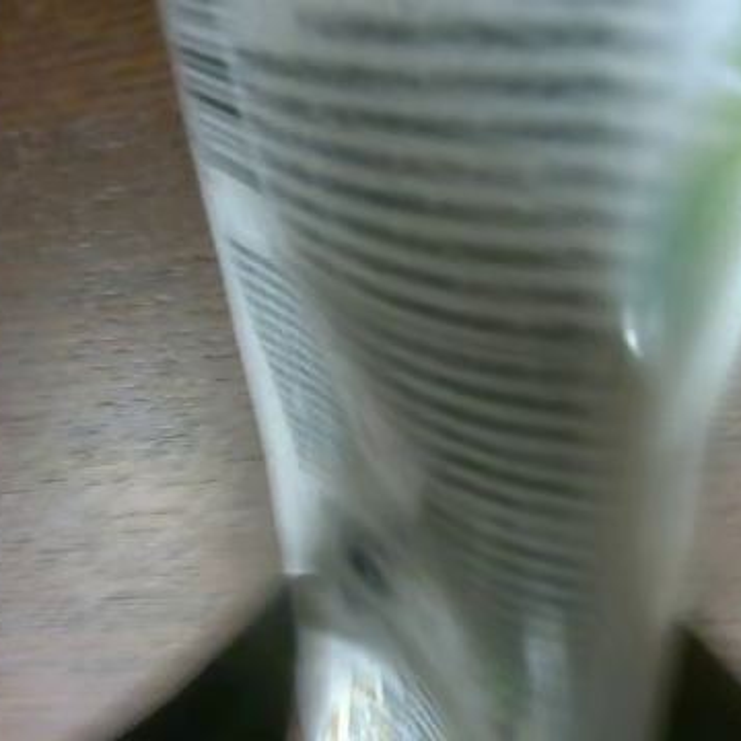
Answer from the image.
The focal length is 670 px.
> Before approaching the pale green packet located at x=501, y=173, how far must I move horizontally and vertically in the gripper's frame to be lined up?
0.005 meters to the right, 0.060 meters up.
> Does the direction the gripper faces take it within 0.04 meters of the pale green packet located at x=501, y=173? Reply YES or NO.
NO.
